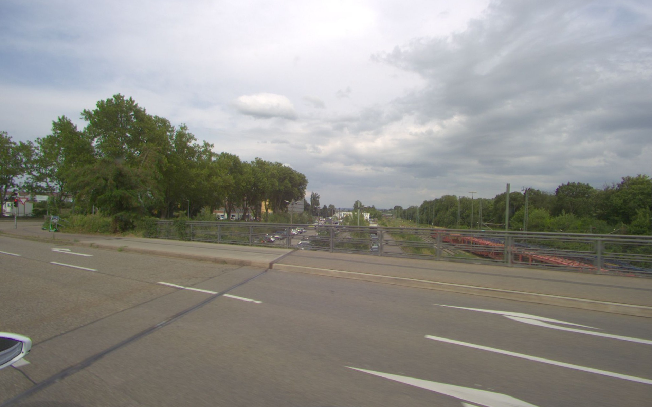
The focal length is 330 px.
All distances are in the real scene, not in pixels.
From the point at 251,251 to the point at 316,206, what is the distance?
62.8 metres

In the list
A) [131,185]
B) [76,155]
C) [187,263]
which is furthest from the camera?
[76,155]

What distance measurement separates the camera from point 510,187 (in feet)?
168

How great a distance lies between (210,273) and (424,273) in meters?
5.81

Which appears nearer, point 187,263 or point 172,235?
point 187,263

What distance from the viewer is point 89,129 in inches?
2251

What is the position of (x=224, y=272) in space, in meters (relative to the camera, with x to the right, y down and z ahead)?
(-2.88, 1.70, 9.39)

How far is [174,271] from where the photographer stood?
9358 mm

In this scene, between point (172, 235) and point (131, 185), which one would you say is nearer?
point (172, 235)

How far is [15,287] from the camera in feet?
22.2

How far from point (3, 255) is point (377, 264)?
43.1ft

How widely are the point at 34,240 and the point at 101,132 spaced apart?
133 ft

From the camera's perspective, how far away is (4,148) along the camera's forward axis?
5862 centimetres

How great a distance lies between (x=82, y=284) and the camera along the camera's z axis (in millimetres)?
7225

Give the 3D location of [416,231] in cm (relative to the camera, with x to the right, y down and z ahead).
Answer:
(306, 70, 1131)

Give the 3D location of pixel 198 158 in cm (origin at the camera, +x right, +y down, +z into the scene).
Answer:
(-2651, -1019, 6909)

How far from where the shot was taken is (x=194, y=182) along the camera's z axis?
65.2 meters

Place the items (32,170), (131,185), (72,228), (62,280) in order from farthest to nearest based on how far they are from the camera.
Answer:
(32,170), (72,228), (131,185), (62,280)

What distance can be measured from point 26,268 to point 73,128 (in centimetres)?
5369

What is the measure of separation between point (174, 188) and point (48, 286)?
74.7 metres

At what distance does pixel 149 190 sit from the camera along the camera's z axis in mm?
23683

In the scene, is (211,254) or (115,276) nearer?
(115,276)

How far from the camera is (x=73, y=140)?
51050 millimetres
